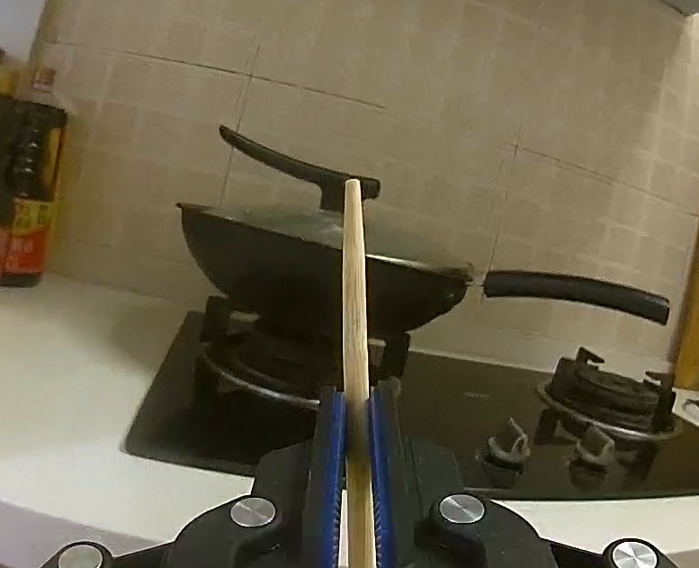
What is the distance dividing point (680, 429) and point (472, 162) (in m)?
0.53

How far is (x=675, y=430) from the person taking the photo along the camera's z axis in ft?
2.06

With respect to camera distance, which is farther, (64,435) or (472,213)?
(472,213)

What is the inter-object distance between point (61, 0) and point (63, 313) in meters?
0.52

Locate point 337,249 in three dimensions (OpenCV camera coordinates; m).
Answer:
(-0.009, -0.027, 0.441)

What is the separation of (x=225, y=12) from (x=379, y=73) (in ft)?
0.87

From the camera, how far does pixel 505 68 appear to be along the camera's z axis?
86.4 centimetres

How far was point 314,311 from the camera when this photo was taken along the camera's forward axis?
50.2cm

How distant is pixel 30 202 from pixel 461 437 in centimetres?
59.1

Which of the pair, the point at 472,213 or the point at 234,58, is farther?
the point at 472,213

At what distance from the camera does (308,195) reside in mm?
849

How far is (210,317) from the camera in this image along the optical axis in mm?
588

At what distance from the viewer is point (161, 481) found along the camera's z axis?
32.5 cm

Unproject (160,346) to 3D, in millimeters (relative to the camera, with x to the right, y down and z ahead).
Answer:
(-212, 70, 593)

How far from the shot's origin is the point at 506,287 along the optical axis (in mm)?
493

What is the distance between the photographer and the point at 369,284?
18.40 inches

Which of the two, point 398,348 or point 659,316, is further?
point 398,348

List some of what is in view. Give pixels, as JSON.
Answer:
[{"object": "thin wooden utensil handle", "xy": [356, 293]}]
